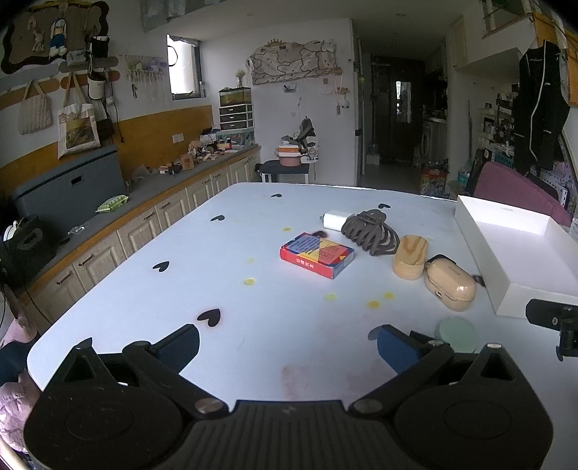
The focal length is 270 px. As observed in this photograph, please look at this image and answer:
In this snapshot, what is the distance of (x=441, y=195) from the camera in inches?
96.80

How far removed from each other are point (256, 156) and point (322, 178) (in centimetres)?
77.2

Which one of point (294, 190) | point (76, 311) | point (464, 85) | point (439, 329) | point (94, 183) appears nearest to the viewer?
point (439, 329)

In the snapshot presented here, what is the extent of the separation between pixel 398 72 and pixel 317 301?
4582mm

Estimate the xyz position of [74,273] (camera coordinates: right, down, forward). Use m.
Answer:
(-1.071, 0.046, 1.035)

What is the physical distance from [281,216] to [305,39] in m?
2.702

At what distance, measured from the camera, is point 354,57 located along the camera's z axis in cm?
208.2

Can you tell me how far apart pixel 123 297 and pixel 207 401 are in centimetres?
35.2

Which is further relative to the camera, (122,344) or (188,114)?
(188,114)

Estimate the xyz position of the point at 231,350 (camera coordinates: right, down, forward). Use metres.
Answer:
(-0.057, 0.088, 0.259)

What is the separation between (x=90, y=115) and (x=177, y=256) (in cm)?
180.1

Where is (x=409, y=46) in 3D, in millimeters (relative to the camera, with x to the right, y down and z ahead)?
(1657, -2964, 2495)

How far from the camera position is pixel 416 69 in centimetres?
308.1

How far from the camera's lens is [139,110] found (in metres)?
1.797

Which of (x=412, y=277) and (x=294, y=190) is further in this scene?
(x=294, y=190)

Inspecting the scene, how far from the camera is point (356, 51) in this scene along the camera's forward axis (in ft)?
7.007

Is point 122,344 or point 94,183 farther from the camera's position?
point 94,183

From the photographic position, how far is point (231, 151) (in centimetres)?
252.4

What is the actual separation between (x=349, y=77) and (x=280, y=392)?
2864 millimetres

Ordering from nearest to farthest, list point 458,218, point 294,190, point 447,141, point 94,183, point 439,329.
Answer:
point 439,329, point 458,218, point 294,190, point 94,183, point 447,141

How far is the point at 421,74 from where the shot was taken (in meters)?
3.104

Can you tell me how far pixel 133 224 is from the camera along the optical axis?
4.581 feet

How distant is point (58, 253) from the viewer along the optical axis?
950 mm
